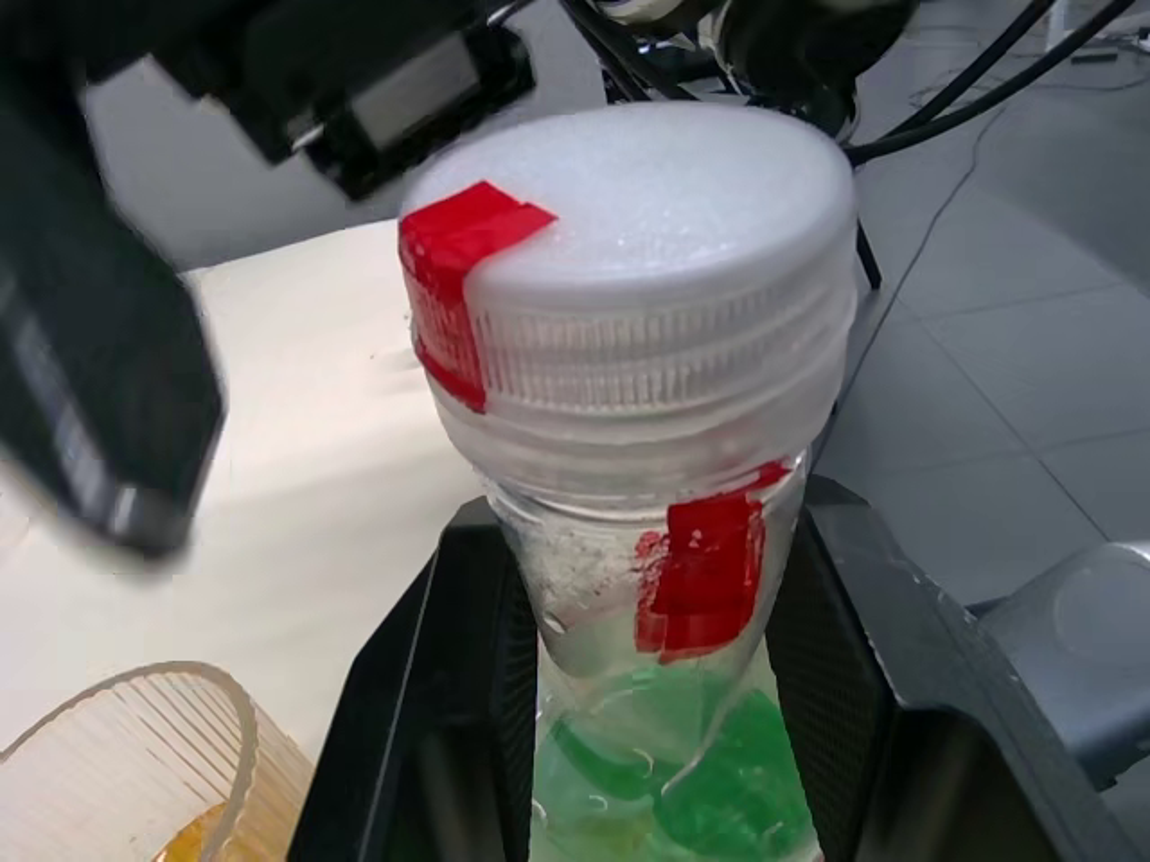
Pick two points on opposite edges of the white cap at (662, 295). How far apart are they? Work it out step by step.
True size ≈ 3.0 cm
Opposite edges: (471, 326), (853, 266)
Size in the image = √((853 − 471)² + (326 − 266)²) = 387 px
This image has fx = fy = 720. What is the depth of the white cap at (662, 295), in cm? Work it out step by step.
Depth = focal length × true size / size in the image = 720 × 3.0 / 387 = 5.6 cm
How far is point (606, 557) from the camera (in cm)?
6.2
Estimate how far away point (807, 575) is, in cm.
6.6
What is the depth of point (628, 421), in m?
0.053
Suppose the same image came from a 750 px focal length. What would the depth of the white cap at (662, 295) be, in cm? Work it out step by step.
Depth = focal length × true size / size in the image = 750 × 3.0 / 387 = 5.8 cm
